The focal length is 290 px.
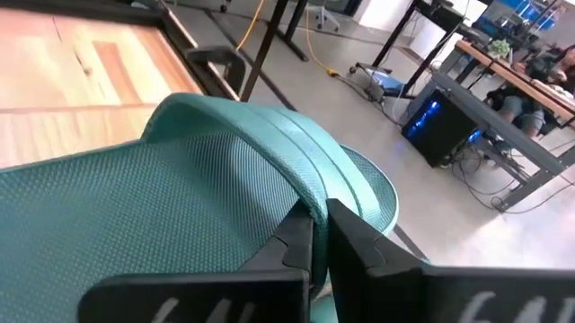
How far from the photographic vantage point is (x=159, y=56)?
14.82 inches

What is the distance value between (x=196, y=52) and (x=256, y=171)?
0.286m

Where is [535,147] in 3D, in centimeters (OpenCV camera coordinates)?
(182.3, -10.7, 216.8)

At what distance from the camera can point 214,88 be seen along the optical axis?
356 mm

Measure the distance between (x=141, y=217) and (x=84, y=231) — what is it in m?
0.021

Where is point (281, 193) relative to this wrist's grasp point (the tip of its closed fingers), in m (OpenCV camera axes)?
(-0.016, -0.003, 0.035)

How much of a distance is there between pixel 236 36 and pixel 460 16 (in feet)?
6.518

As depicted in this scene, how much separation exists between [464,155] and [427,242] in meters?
1.246

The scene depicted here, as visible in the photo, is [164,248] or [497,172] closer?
[164,248]

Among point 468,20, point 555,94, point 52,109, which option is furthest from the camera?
point 468,20

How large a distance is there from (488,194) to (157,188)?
2.989 m

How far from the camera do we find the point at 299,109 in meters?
2.252

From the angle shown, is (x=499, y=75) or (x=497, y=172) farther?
(x=497, y=172)

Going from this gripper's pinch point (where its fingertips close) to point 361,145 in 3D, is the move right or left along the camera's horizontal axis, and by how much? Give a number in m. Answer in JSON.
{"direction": "right", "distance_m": 0.520}

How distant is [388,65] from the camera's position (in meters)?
3.764

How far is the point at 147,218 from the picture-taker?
126 mm

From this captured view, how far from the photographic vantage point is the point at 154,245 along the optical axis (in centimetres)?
12.1

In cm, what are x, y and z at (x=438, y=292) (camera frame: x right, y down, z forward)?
(1.8, 1.6, 3.6)

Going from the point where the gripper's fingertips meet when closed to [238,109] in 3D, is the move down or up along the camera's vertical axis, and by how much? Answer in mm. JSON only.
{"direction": "up", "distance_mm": 39}

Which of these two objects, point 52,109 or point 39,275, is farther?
point 52,109

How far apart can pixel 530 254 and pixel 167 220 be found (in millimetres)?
2854

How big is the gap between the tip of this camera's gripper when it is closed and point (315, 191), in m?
0.017

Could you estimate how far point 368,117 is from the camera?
2.668 metres

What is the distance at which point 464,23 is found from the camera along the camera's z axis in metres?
2.645

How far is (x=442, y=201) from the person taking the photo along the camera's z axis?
7.199ft

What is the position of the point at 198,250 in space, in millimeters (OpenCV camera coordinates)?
(-41, 38, 125)

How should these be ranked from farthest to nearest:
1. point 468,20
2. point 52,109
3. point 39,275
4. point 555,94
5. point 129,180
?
point 468,20 > point 555,94 > point 52,109 > point 129,180 > point 39,275
